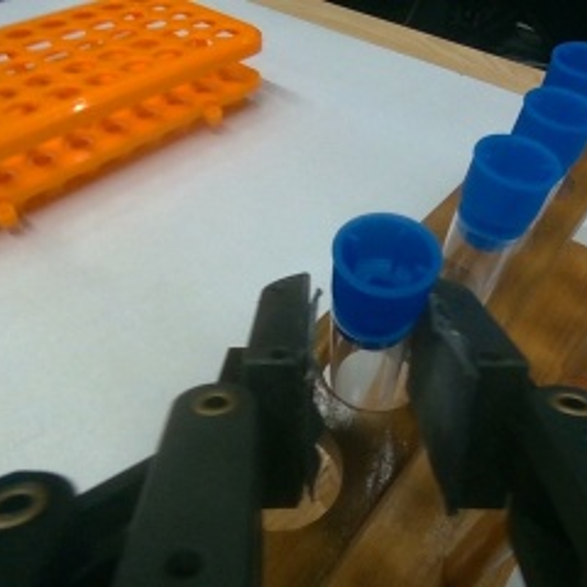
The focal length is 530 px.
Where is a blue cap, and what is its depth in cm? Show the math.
Position in the image: (385, 245)
Edges: (387, 214), (387, 346)
Size in pixels = 346 − 214 = 132 px
Real size ≈ 2.0 cm
Distance = focal length × real size / size in pixels = 530 × 2.0 / 132 = 8.0 cm
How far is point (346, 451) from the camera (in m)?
0.09
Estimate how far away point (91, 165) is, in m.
0.29
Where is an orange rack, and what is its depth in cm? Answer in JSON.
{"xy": [3, 113], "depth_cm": 26.1}
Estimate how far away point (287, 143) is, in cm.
33.3
